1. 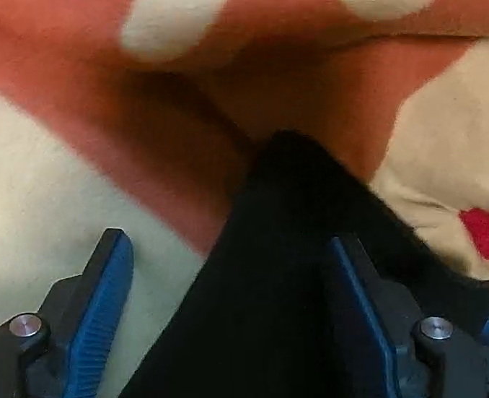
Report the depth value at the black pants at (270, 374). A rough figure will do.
About 12 centimetres.

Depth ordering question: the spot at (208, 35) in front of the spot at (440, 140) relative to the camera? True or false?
True.

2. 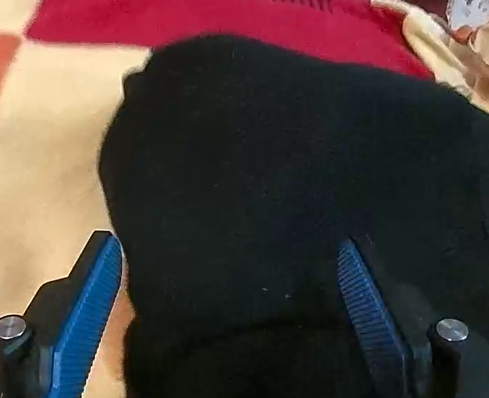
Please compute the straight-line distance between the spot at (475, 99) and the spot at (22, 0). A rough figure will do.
About 38 centimetres.

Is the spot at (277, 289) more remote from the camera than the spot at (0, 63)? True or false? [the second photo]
False.

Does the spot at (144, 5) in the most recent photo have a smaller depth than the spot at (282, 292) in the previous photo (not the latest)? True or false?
False.

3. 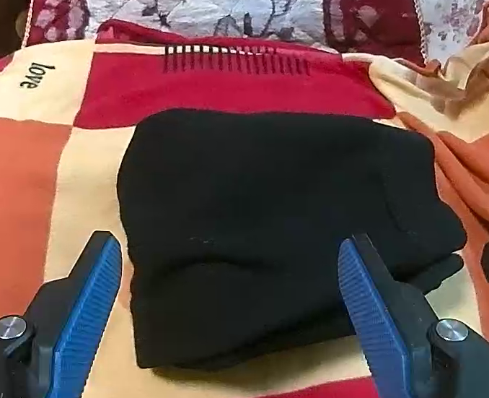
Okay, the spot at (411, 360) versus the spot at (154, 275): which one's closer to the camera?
The spot at (411, 360).

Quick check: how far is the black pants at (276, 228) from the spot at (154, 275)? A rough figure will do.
About 7 centimetres.

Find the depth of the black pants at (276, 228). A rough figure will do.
About 24 centimetres.

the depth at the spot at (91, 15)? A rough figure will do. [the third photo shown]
About 48 centimetres.

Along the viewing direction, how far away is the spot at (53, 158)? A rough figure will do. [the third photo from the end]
About 12 centimetres.

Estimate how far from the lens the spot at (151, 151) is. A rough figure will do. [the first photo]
About 14 centimetres.

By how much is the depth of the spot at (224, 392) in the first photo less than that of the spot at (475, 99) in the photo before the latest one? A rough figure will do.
25 centimetres.

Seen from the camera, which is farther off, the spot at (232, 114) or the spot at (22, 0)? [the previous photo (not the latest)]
The spot at (22, 0).

